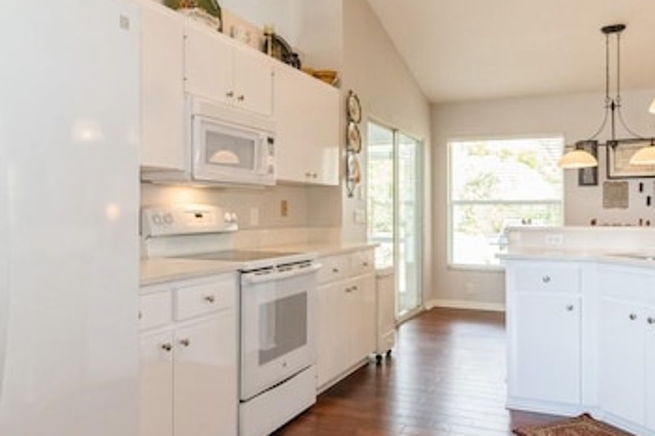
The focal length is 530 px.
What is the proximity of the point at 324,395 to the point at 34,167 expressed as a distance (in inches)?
103

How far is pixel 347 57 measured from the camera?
4.48 meters

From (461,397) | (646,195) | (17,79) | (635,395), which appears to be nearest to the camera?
(17,79)

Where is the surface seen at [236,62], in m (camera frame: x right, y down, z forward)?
(-0.53, -0.92, 3.18)

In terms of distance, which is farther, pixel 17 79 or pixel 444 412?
pixel 444 412

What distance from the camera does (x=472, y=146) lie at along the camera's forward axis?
22.4 feet

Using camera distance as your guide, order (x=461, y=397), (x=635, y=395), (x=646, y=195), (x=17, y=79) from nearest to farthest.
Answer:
(x=17, y=79), (x=635, y=395), (x=461, y=397), (x=646, y=195)

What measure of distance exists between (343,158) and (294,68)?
2.95 ft

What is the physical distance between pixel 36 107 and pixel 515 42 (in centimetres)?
493

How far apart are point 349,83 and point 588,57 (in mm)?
2747

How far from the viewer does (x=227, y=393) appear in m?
2.54

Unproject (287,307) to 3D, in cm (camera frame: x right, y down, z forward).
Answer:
(-22, 51, 303)

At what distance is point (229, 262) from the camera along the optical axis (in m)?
2.68

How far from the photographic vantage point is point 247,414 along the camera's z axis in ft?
8.73

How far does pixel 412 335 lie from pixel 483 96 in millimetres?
3275

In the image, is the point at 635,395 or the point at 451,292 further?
the point at 451,292

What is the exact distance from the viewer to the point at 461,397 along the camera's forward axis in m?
3.42

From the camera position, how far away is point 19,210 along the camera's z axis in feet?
4.38

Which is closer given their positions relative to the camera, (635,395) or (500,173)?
(635,395)

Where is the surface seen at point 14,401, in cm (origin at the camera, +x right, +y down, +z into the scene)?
(-76, 45, 133)

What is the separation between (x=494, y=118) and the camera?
6663mm

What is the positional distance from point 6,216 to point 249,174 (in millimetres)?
1995

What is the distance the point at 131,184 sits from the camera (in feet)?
5.57
